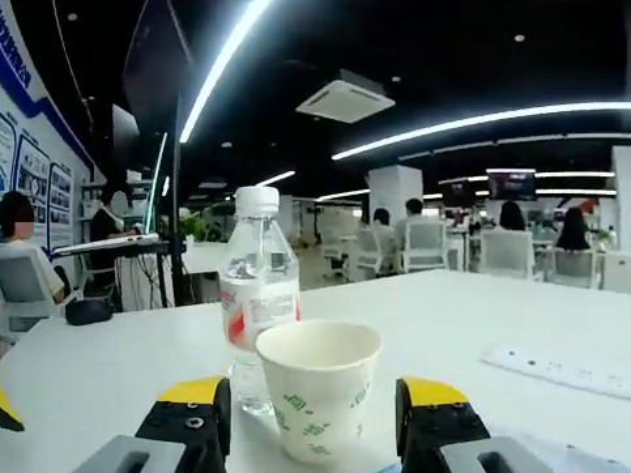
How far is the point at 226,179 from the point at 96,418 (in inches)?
233.68

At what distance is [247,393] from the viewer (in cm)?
20.1

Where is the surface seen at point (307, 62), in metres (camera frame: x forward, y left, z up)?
(2.793, 0.074, 2.052)

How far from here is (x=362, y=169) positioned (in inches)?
219.93

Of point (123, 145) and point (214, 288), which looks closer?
point (123, 145)

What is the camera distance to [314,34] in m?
2.291

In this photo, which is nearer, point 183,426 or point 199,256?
point 183,426

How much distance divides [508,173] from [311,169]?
12.520 ft

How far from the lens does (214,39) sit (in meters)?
2.173

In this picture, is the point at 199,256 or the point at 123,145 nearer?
the point at 123,145

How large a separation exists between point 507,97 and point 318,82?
8.787 ft

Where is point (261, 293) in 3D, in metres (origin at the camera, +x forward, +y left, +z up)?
(0.196, 0.039, -0.041)

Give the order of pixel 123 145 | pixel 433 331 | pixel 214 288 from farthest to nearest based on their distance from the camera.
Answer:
pixel 214 288
pixel 123 145
pixel 433 331

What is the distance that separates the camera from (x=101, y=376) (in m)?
0.206

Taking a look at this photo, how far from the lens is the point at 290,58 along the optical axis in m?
2.698

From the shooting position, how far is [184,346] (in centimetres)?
31.8

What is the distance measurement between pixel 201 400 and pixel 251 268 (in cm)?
12.6

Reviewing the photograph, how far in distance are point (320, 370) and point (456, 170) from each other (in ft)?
19.694

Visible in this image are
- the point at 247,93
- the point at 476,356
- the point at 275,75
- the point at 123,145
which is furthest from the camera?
the point at 247,93

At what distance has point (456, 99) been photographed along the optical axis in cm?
329.3

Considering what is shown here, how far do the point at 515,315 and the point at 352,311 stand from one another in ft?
1.022

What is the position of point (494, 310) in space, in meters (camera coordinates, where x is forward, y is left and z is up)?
(0.435, -0.342, -0.132)

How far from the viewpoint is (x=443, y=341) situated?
0.329 metres
